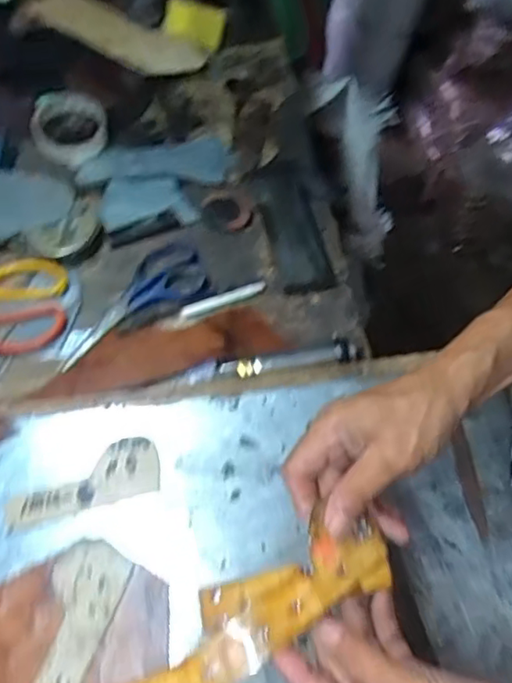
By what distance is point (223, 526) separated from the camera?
465 mm

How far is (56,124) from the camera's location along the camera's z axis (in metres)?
0.752

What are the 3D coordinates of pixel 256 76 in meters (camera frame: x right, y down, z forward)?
(0.001, -0.351, 0.815)

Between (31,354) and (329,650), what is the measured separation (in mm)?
392

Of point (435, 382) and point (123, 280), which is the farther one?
point (123, 280)

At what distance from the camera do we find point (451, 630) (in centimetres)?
41.4

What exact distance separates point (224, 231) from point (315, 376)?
210mm

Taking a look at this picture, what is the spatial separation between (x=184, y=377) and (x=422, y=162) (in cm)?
183.5

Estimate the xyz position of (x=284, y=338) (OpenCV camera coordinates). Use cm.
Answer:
(2.8, -0.3, 58.2)

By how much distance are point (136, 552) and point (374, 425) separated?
0.215 m

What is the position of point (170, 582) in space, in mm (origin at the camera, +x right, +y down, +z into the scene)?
(-63, 178, 443)

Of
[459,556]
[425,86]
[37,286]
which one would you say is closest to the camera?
[459,556]

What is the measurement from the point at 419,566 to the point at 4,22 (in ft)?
2.601

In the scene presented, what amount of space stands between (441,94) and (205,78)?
117.9 cm

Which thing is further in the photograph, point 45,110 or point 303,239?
point 45,110

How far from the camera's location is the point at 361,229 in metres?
0.965

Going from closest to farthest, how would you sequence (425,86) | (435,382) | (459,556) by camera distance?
(435,382) → (459,556) → (425,86)

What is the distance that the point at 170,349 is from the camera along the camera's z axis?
566 mm

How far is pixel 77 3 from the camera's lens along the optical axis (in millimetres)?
820

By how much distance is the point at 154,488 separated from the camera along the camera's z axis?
48.6 cm

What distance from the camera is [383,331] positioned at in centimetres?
170.9

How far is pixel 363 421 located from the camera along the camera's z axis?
372mm

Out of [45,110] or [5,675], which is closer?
[5,675]
